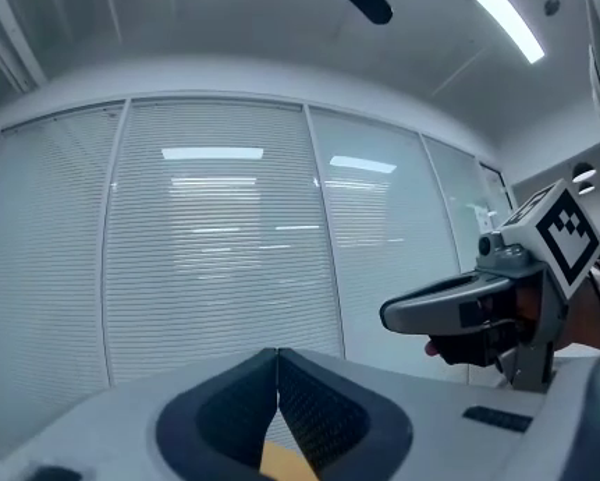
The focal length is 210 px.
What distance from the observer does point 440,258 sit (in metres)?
1.316

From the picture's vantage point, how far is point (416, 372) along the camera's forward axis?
3.432 feet

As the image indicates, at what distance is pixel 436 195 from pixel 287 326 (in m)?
1.434

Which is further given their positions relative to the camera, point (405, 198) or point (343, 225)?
point (405, 198)

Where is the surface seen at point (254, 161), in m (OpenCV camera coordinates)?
(-0.232, -0.415, 1.035)

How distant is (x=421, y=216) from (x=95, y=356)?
1.943 metres

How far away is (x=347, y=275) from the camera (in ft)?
3.402

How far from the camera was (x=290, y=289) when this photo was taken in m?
0.934

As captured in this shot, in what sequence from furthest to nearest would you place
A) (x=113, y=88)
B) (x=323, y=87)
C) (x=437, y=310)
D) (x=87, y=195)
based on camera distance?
(x=323, y=87) > (x=113, y=88) > (x=87, y=195) > (x=437, y=310)

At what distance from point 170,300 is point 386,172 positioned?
1.432m

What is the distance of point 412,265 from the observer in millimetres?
1206

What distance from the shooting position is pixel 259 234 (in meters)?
0.949

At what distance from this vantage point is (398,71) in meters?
1.790

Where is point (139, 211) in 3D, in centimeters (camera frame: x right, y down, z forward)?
(-71.8, -13.9, 78.7)

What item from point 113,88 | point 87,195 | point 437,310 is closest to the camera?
point 437,310

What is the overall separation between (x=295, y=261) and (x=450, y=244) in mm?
1199

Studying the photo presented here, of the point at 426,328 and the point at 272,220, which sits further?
the point at 272,220

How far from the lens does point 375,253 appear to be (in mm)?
1129

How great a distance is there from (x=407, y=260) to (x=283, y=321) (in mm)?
815

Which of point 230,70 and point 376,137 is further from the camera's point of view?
point 376,137

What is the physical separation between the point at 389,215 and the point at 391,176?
0.997 ft

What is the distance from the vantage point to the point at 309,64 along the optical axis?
1.402 metres

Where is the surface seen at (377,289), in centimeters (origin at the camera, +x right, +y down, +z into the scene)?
(41.7, 25.6, 108.0)
